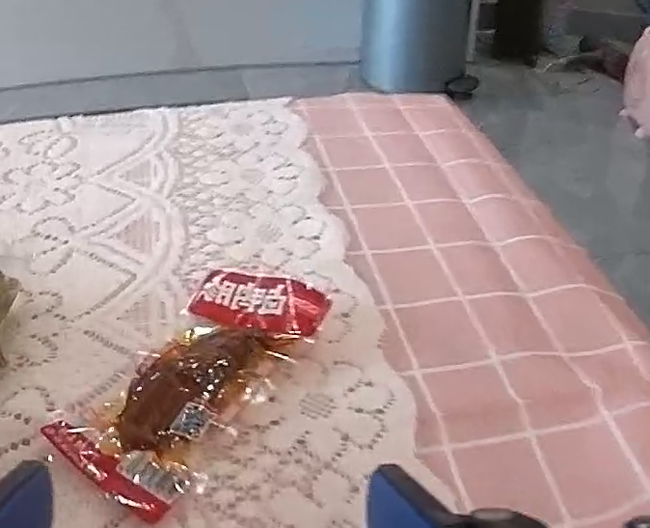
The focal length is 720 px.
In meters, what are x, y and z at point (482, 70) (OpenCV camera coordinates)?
(0.406, -0.484, 1.755)

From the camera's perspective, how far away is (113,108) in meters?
1.459

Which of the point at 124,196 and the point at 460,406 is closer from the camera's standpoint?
the point at 460,406

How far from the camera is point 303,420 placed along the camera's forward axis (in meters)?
0.284

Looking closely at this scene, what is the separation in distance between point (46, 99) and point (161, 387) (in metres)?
1.399

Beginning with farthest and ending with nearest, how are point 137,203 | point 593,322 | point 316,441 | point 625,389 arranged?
point 137,203
point 593,322
point 625,389
point 316,441

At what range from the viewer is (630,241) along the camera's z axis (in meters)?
1.176

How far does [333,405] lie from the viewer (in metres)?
0.291

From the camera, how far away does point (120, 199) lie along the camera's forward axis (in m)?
0.412

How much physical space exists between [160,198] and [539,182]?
40.73 inches

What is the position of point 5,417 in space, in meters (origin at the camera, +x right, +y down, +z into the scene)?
(-0.130, 0.062, 0.270)

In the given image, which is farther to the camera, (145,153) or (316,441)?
(145,153)

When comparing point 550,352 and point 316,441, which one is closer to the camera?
point 316,441

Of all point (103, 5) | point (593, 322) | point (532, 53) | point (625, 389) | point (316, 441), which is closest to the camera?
point (316, 441)

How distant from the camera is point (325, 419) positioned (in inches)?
11.18

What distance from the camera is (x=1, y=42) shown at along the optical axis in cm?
147.3

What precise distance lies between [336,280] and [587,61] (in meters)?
1.788

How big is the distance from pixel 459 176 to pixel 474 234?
0.068 m

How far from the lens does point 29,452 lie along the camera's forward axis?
0.258m

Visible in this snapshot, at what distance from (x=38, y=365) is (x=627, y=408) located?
262 mm

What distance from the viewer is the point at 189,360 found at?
28.9cm

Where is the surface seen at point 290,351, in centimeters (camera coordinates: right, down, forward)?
(-1.5, 3.8, 31.7)

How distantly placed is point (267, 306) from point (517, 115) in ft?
4.446
